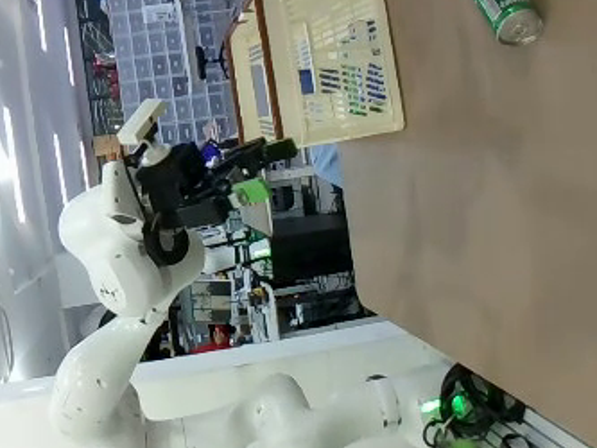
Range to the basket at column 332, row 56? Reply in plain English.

Roughly 94.4 centimeters from the viewpoint.

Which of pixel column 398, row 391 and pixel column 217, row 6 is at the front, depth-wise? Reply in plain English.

Pretty sure it's pixel column 398, row 391.

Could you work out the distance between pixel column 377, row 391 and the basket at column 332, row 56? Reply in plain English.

Approximately 59.9 centimeters.

